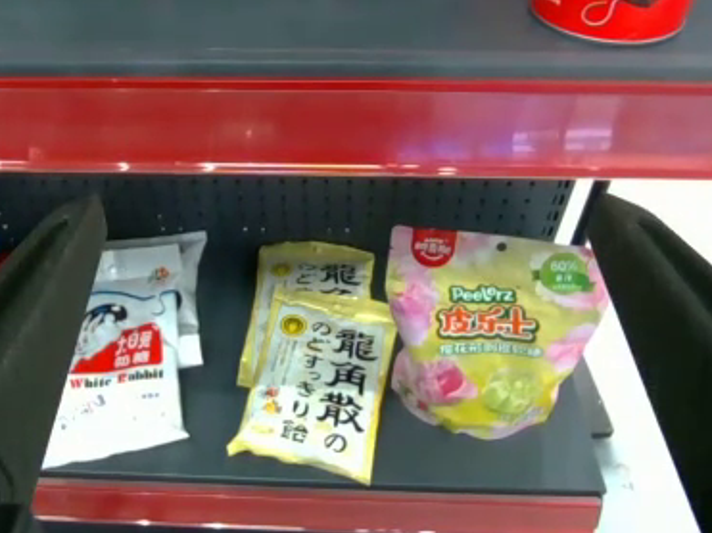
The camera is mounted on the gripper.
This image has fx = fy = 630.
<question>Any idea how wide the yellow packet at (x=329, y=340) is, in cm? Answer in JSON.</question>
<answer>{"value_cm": 12.1}</answer>
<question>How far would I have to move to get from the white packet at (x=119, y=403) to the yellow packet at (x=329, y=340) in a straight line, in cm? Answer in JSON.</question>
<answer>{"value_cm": 21.3}</answer>
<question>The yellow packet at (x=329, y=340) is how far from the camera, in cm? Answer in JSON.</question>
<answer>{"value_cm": 64.9}</answer>
